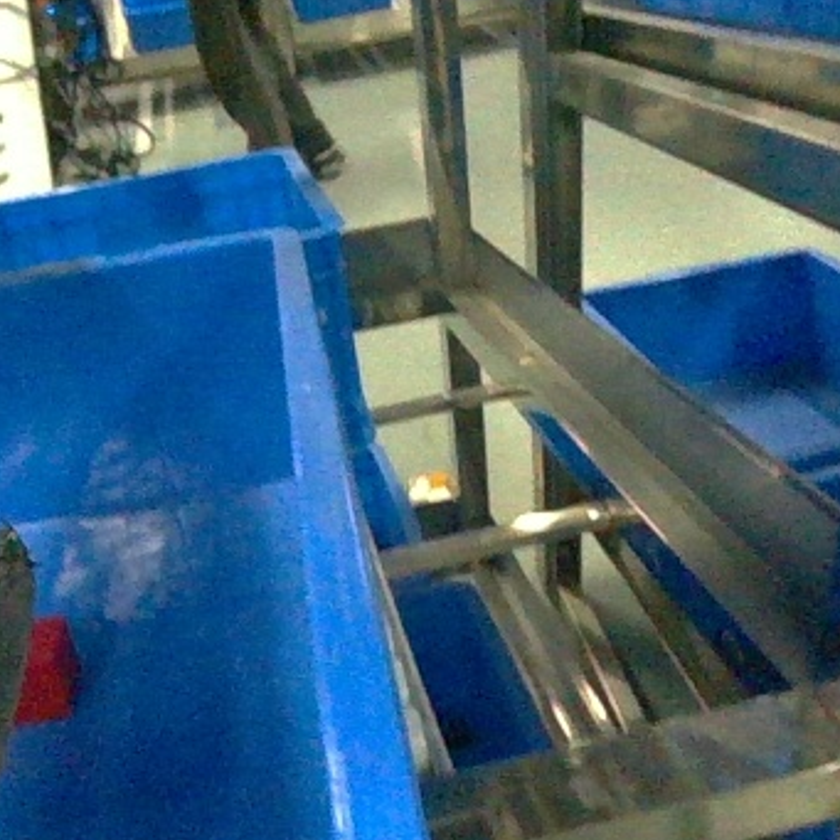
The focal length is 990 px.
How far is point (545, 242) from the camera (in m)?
1.04
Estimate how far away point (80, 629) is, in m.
0.54
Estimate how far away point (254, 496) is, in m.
0.64
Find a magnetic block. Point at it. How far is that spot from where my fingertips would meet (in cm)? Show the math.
Where the fingertips would meet: at (441, 569), depth ≈ 10.1 cm
Magnetic block: at (52, 668), depth ≈ 46.8 cm
Forward = object depth - fingertip depth = 46.8 - 10.1 = 36.7 cm
Right of the fingertips ≈ -15.2 cm
Down from the fingertips ≈ 13.1 cm
Total distance = sqrt(forward^2 + right^2 + down^2) = sqrt(36.7^2 + (-15.2)^2 + 13.1^2) = 41.8 cm
